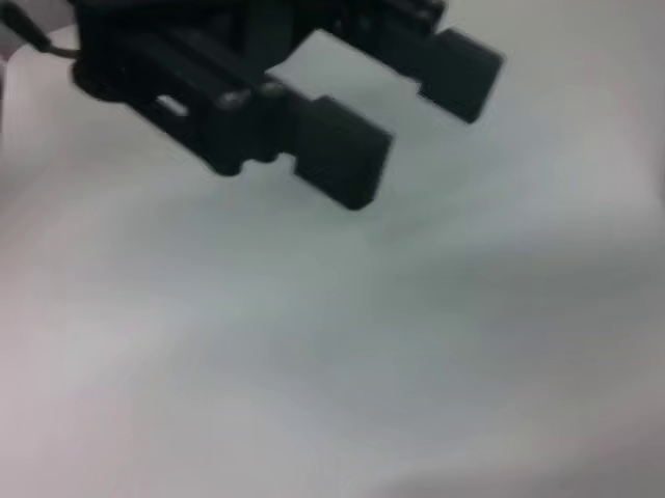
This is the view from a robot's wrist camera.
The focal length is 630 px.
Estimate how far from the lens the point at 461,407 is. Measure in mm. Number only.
234
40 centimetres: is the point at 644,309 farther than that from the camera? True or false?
false
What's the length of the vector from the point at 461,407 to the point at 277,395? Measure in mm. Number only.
73
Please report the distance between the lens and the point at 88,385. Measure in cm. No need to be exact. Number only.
28
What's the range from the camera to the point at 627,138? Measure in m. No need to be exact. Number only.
0.29
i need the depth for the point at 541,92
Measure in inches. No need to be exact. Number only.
13
